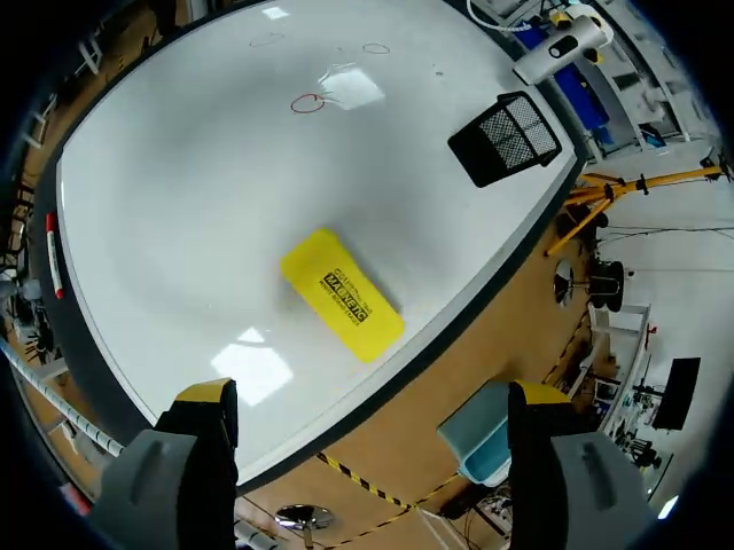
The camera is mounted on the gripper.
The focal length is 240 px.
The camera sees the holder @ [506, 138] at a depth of 17.8 cm.
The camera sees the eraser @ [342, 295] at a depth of 18.4 cm.
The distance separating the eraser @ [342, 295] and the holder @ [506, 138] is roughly 21.3 cm.
